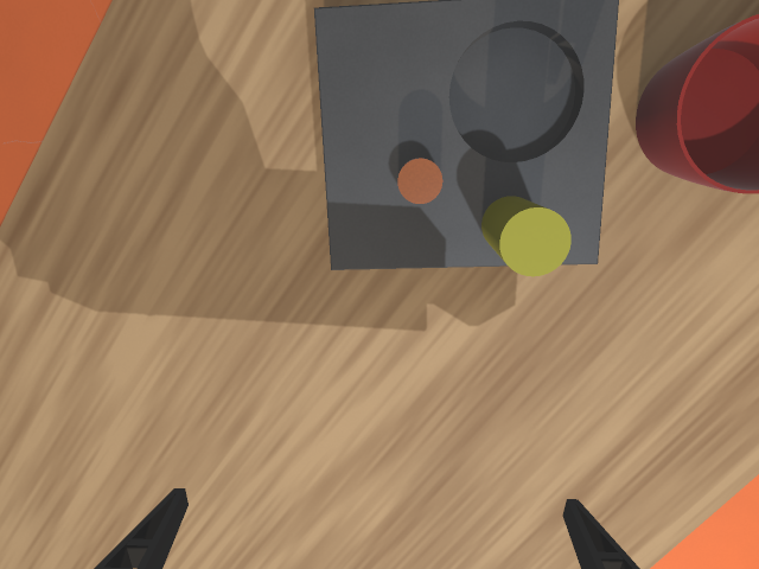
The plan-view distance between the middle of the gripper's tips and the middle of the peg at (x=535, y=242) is 77 millimetres.
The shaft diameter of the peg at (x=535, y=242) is 18 millimetres.
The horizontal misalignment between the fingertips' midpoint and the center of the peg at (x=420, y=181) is 80 millimetres.
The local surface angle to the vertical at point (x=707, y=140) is 90 deg.
